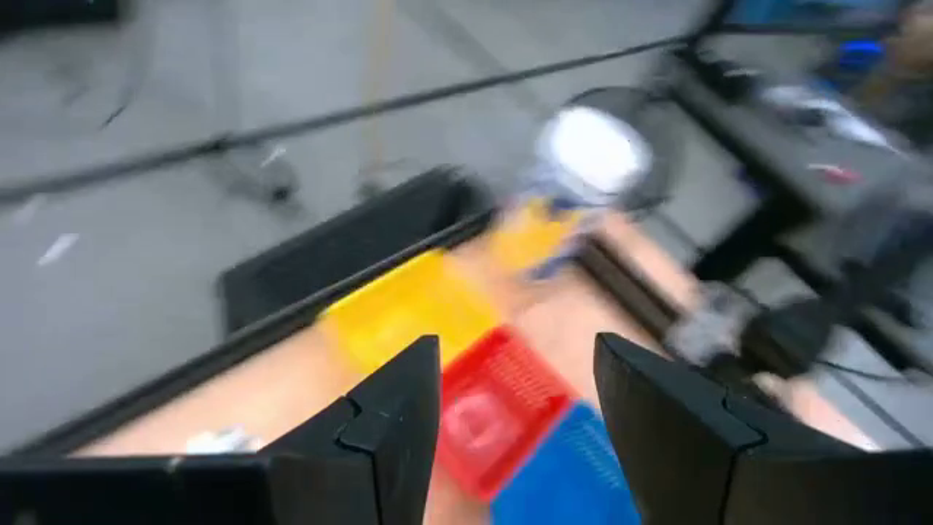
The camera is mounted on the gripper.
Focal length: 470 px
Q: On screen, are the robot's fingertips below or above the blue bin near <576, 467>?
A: above
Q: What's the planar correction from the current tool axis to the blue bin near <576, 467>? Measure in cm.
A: right: 10.0 cm, down: 31.0 cm
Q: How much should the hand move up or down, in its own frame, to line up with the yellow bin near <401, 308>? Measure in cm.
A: down: 17.0 cm
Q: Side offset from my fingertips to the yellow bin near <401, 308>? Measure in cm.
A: left: 8.9 cm
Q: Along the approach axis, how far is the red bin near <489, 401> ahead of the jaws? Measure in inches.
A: 13.2 in
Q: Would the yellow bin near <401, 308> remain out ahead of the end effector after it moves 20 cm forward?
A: yes
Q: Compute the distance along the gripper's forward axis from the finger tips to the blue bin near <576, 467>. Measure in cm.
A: 29.6 cm
